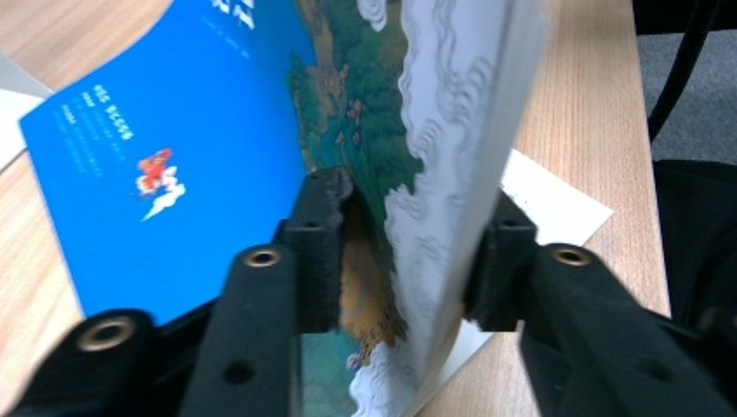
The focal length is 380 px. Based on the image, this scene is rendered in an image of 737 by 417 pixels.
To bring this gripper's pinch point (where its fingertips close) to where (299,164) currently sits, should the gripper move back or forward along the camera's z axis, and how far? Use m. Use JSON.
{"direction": "forward", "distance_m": 0.058}

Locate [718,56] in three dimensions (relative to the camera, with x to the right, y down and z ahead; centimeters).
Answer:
(90.6, -39.5, 97.3)

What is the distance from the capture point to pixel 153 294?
6.48 inches

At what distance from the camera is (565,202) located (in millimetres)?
165

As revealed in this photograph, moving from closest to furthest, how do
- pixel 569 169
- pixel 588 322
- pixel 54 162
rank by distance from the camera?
pixel 588 322, pixel 569 169, pixel 54 162

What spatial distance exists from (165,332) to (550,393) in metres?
0.068

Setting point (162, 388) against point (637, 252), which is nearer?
point (162, 388)

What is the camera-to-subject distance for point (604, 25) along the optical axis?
0.231m

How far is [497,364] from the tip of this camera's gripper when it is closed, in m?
0.068

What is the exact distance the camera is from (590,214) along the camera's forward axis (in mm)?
161

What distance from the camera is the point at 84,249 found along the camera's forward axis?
0.599 ft

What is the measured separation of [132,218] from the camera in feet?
0.613

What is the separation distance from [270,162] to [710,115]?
3.642 feet

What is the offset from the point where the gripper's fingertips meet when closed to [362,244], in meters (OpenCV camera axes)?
(-0.012, 0.008, -0.005)

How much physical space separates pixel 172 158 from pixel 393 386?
6.19 inches

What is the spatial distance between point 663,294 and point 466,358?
0.256 feet

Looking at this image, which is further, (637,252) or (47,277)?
(47,277)

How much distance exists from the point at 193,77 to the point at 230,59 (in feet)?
0.086

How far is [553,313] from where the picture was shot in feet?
0.204

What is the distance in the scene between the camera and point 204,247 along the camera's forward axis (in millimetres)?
173

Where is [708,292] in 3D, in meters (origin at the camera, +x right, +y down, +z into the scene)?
(0.178, 0.044, 0.196)

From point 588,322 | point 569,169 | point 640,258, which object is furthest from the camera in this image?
point 569,169

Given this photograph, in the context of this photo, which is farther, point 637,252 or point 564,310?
point 637,252

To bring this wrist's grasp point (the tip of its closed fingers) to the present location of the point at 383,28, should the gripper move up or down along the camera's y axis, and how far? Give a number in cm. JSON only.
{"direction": "up", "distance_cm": 3.9}

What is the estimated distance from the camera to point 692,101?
90.3 cm

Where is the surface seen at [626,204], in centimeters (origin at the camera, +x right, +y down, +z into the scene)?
(11.1, -0.2, 16.2)

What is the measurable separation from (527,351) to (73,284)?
0.196 meters
